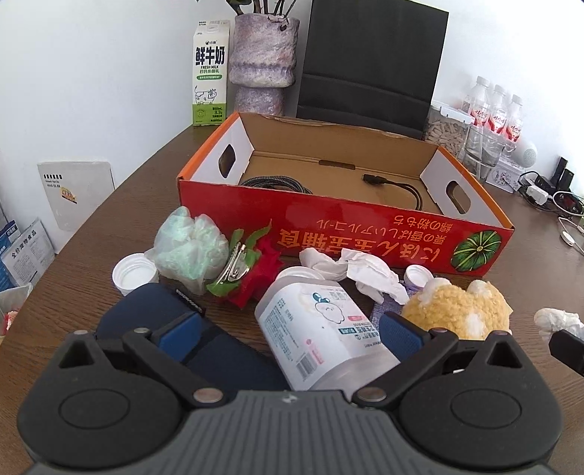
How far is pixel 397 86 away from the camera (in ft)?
1.46

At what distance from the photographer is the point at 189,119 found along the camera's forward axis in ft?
2.07

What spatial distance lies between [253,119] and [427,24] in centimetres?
37.3

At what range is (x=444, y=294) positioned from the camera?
0.512ft

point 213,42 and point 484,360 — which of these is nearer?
point 484,360

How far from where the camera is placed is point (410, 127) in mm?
487

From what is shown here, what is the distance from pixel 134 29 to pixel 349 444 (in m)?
0.82

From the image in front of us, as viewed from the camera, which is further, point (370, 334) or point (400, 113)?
point (400, 113)

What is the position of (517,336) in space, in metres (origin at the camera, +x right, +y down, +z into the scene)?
(0.229, 0.098, 0.201)

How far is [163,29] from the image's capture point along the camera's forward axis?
0.48 metres

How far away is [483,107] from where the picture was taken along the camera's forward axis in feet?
1.57

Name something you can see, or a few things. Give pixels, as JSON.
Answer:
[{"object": "navy pouch", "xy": [173, 324]}, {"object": "clear plastic jar", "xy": [319, 331]}]

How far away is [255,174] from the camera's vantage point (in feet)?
1.23

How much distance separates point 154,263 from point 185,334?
9.8 centimetres

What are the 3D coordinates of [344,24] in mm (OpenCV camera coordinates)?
(95, -385, 390)

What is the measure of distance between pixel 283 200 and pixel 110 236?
7.62 inches

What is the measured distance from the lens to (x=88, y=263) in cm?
22.0

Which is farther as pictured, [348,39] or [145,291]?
[348,39]
